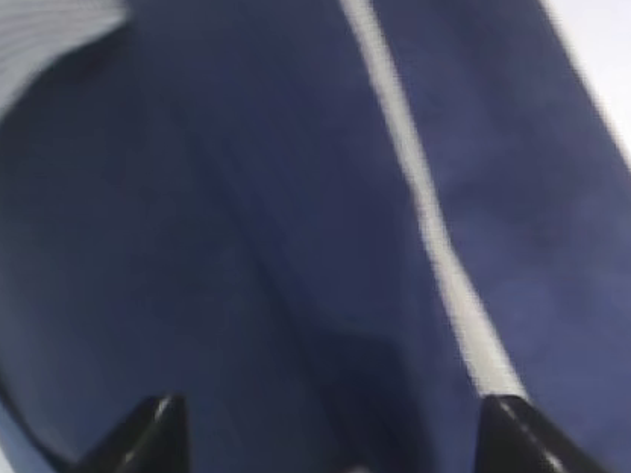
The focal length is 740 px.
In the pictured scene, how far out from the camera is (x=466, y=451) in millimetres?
129

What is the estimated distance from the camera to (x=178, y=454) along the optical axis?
0.358 ft

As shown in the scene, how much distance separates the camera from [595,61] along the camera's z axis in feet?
1.582

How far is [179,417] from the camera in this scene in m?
0.111

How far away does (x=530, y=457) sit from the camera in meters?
0.095
